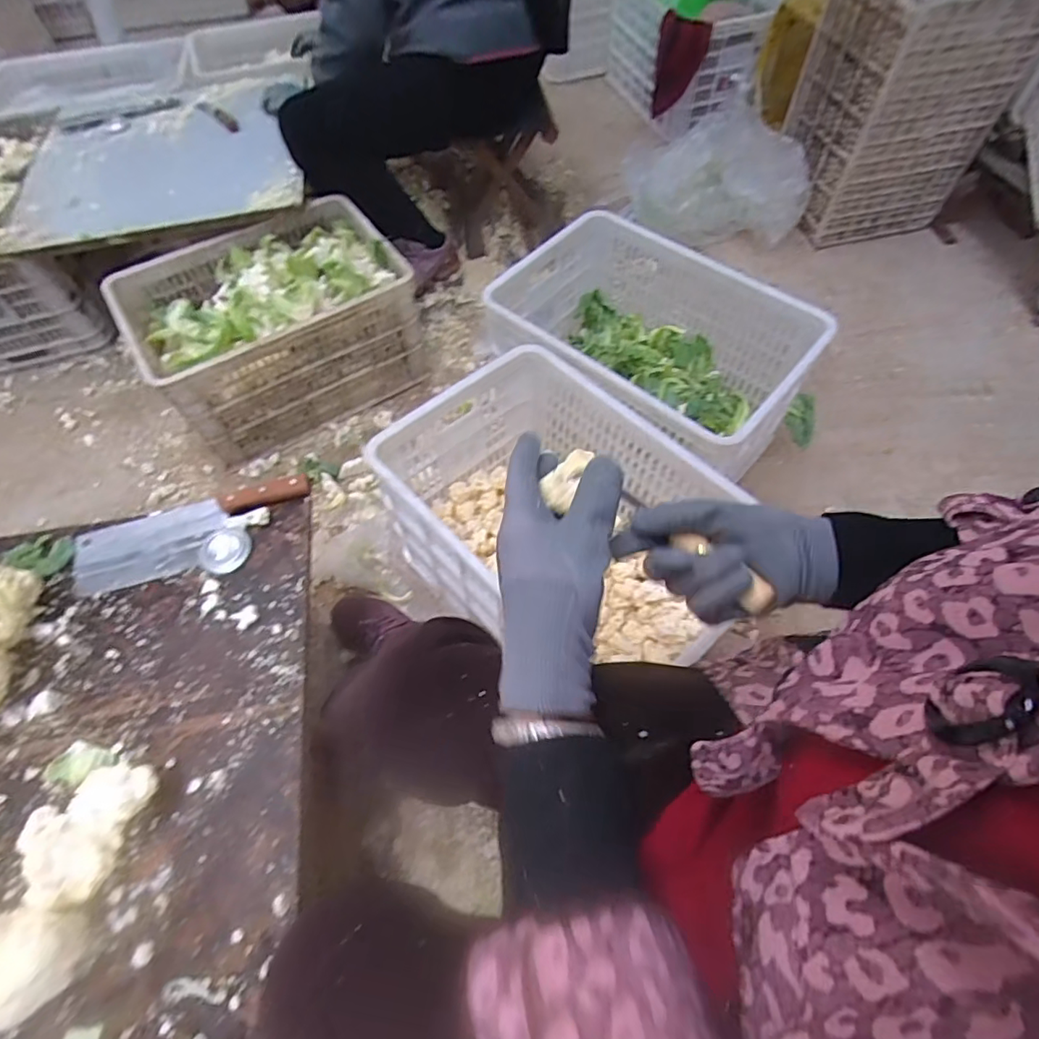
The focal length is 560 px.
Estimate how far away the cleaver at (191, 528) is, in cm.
74.9
